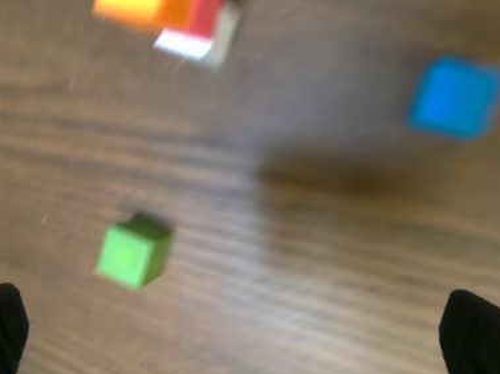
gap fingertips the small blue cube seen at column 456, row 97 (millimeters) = 137
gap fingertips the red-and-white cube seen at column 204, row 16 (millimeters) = 149
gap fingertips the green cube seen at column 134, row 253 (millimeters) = 146
